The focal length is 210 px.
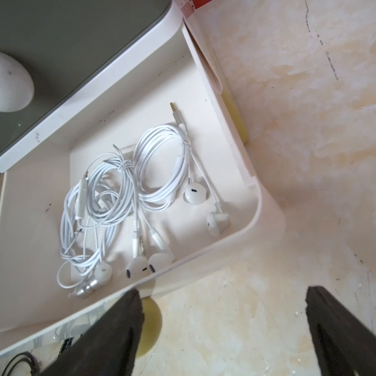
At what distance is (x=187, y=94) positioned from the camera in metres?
0.195

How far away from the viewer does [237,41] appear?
302mm

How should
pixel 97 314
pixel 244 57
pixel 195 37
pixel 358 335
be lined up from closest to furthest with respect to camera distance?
pixel 358 335 < pixel 97 314 < pixel 195 37 < pixel 244 57

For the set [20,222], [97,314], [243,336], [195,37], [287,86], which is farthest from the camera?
[287,86]

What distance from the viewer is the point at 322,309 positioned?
0.249 ft

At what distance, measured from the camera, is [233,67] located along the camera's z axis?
0.289 metres

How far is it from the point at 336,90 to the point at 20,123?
0.920 feet

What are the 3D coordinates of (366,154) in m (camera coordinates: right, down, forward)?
(0.161, -0.028, 0.166)

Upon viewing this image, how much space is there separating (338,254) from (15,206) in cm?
27.7

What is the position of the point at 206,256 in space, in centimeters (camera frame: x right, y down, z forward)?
(0.9, 2.8, 9.3)

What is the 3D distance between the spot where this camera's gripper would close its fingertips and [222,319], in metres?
0.124

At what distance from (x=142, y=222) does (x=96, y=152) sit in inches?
4.19

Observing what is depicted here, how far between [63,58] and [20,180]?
0.127m

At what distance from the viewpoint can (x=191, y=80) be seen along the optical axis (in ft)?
0.643

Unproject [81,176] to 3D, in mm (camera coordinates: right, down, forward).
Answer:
(-109, -12, 246)

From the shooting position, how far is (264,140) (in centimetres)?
22.8

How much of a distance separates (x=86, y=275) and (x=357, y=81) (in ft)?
0.997

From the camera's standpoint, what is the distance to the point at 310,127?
0.662 ft

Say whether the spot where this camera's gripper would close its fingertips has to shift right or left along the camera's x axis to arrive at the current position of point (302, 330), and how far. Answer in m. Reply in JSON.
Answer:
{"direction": "right", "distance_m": 0.076}

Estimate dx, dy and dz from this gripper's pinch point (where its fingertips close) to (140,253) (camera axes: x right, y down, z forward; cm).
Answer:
(-5.2, -0.2, 8.0)

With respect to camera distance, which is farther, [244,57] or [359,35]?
[244,57]

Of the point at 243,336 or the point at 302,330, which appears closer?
the point at 302,330

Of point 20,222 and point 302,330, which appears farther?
point 20,222

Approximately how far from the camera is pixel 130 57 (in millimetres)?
143

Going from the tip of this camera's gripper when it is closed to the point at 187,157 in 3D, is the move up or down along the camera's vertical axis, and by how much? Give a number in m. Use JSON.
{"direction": "up", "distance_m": 0.072}

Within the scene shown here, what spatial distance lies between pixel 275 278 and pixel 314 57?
0.232 m

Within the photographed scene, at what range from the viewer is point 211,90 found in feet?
0.370
